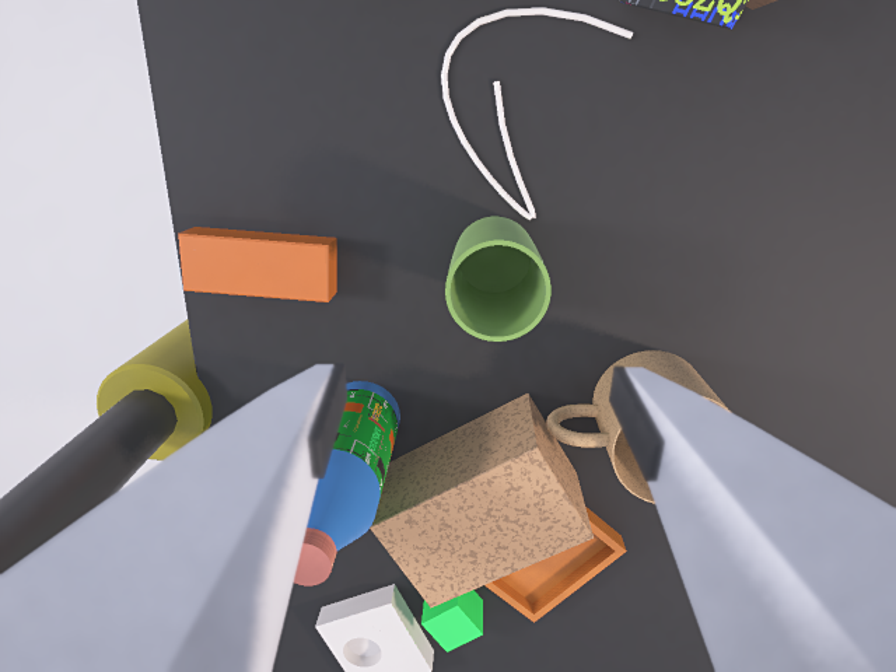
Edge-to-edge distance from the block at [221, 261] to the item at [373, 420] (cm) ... 7.8
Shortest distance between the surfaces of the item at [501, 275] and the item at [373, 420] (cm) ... 11.1
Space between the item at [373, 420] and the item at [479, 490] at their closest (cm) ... 1.8
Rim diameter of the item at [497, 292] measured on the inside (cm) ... 5.7
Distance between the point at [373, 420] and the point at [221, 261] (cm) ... 16.0
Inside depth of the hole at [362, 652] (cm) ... 1.2
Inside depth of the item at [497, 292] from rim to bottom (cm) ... 9.1
